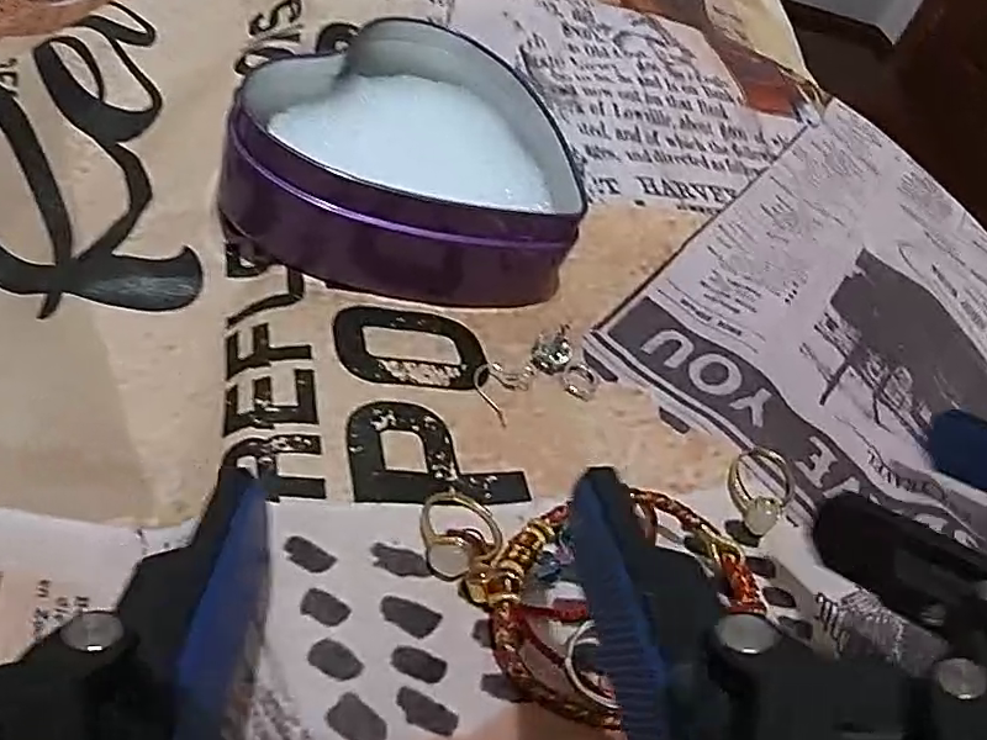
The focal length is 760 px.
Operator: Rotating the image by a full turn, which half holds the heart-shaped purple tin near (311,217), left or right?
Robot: Left.
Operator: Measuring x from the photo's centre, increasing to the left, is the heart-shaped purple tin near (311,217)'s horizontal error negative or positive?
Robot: Positive.
